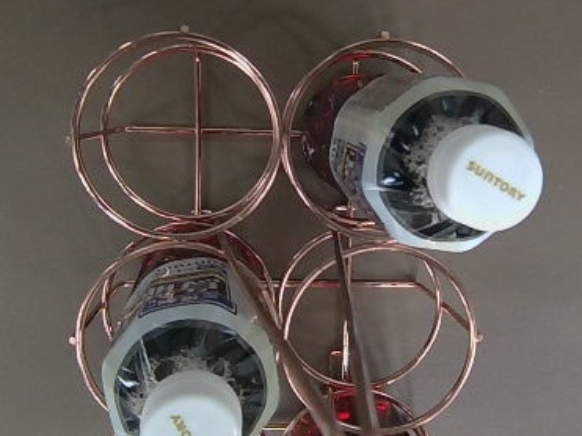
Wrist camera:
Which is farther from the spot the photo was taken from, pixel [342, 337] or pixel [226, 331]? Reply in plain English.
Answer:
My answer is pixel [342, 337].
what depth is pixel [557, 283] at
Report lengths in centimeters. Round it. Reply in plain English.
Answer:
About 44 cm from the camera.
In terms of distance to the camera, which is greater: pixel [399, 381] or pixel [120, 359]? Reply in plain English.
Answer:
Pixel [399, 381] is more distant.
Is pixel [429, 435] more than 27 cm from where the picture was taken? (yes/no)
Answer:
yes
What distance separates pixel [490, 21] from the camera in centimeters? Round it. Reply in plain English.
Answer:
Maybe 41 cm.
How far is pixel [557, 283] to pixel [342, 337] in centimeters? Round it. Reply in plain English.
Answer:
It comes to 13 cm.
